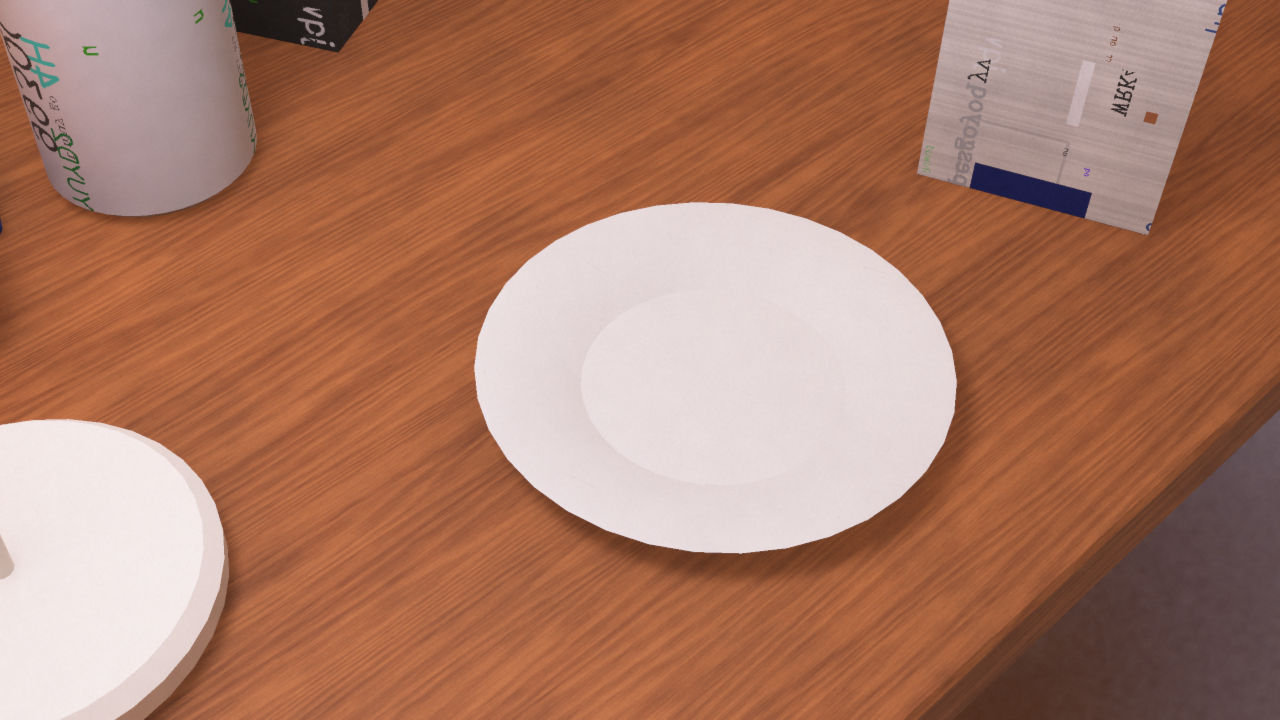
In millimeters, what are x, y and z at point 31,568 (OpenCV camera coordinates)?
(-171, 59, 442)

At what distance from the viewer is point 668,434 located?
49.9cm

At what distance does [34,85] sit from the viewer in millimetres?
530

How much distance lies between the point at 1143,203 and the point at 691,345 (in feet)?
0.577

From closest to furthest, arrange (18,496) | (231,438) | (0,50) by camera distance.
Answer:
1. (18,496)
2. (231,438)
3. (0,50)

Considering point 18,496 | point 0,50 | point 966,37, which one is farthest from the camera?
point 0,50

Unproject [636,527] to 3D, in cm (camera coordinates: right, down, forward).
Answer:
(-0.1, 4.9, 46.0)

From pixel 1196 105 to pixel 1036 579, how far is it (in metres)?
0.255

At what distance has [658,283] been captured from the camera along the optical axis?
0.544 m

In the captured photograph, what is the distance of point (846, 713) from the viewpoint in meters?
0.435

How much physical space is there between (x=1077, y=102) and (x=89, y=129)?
34.0cm

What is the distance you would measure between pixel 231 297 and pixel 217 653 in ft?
0.478

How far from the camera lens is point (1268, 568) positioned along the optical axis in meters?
1.544

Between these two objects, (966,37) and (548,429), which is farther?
(966,37)

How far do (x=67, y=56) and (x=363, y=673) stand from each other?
22.9 cm

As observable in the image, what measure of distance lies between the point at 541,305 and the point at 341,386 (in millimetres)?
71

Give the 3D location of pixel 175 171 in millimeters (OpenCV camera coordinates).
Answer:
(-164, -67, 554)

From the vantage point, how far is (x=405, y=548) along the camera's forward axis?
18.55 inches

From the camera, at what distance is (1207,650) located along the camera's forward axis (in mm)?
1477

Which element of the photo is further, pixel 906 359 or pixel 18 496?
pixel 906 359

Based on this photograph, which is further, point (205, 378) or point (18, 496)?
point (205, 378)

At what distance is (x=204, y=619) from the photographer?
1.432 feet

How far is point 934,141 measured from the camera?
0.582 metres
